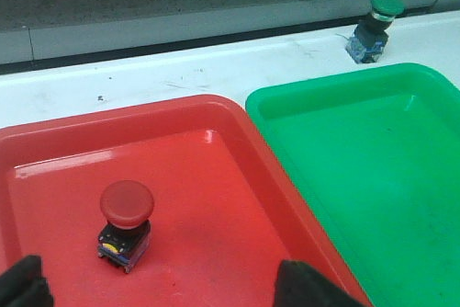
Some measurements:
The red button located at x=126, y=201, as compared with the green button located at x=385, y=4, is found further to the left in the image.
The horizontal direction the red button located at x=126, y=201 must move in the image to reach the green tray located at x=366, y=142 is right.
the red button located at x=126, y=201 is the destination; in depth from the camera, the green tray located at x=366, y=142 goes closer
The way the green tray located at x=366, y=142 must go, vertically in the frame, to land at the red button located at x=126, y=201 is down.
